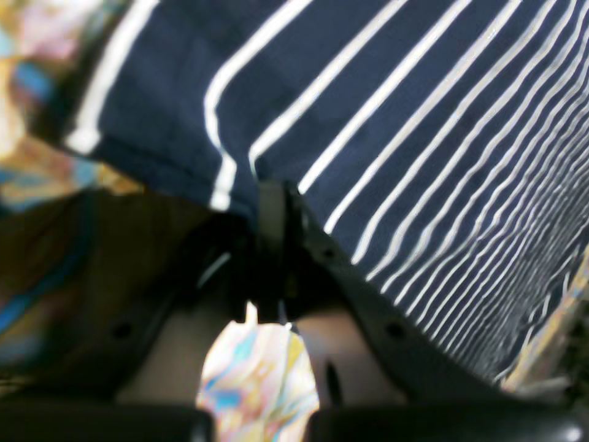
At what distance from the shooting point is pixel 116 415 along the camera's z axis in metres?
0.038

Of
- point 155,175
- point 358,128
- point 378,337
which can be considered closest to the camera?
point 378,337

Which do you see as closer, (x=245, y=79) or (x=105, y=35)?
(x=105, y=35)

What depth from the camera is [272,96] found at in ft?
0.357

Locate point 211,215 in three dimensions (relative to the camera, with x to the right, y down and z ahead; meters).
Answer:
(-0.026, -0.002, 0.102)

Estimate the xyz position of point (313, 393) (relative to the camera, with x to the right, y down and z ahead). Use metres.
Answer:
(0.011, 0.103, 0.199)

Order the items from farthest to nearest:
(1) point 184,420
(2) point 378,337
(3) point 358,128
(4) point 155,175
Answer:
(3) point 358,128 → (4) point 155,175 → (2) point 378,337 → (1) point 184,420

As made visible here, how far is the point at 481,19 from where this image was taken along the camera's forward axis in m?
0.168

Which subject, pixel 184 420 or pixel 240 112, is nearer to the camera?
pixel 184 420

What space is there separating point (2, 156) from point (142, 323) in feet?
0.176

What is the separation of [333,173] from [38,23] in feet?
0.342

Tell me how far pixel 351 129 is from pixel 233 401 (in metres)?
0.132

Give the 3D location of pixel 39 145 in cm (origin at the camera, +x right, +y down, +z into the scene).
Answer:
(-6.2, -1.8, 7.6)

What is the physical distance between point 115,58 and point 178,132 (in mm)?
23

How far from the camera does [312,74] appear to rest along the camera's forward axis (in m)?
0.116

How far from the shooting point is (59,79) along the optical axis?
7.4cm

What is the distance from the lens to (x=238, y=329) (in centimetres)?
13.6

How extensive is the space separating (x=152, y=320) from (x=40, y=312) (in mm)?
51

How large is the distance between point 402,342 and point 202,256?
0.164 ft

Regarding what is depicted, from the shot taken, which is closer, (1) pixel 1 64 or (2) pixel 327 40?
(1) pixel 1 64

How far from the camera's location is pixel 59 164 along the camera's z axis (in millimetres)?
80

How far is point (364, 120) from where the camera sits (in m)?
0.141

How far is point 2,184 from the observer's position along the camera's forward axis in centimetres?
7.4
